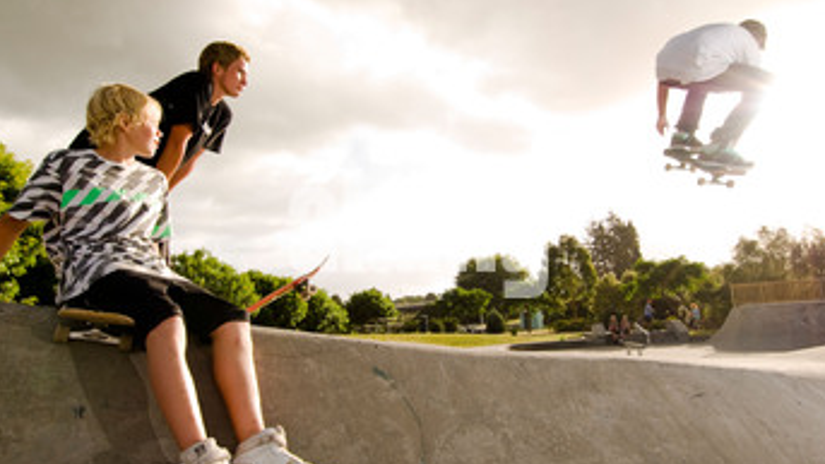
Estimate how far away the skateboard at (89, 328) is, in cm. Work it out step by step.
Endpoints: (56, 324), (134, 333)
Physical span ≈ 33.5 cm
Span in pixels = √((134 - 56)² + (333 - 324)²) = 79 px
Focal length ≈ 540 px
Distance = focal length × physical span / span in pixels = 540 × 33.5 / 79 = 229.0 cm
